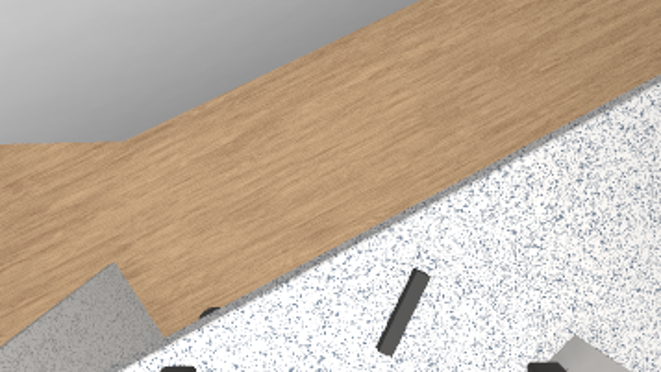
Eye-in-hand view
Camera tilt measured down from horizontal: 82 deg
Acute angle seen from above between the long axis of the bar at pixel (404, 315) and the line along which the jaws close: 64 deg
